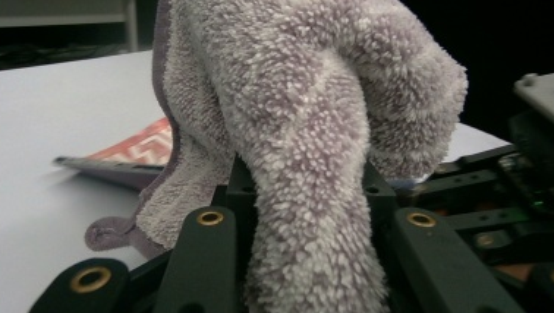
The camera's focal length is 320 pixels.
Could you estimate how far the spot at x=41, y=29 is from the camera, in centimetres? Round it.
173 cm
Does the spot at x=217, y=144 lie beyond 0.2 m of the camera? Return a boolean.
false
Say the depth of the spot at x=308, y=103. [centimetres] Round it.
8 cm
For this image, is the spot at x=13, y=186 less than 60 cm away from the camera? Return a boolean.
true
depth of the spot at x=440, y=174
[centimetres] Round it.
22 cm
